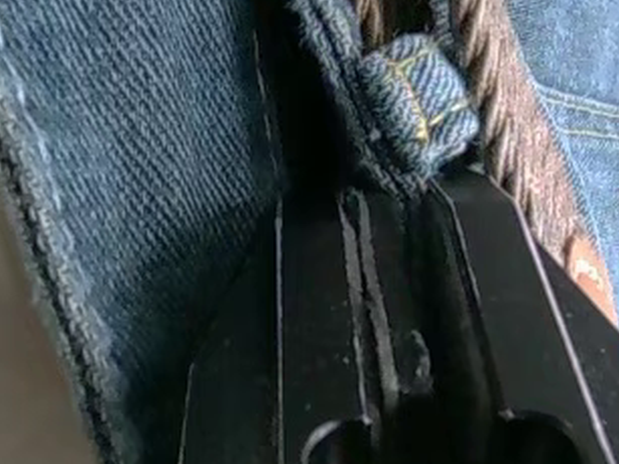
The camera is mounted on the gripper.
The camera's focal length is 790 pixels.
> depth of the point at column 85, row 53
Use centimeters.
It's about 7.8 centimeters away.
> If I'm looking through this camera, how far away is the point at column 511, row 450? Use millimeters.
60 millimeters.
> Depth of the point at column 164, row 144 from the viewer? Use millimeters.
Its depth is about 83 millimeters.
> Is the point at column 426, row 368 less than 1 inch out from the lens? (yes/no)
no
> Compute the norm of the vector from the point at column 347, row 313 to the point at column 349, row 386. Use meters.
Straight line: 0.008 meters.
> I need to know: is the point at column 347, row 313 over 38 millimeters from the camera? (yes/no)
yes
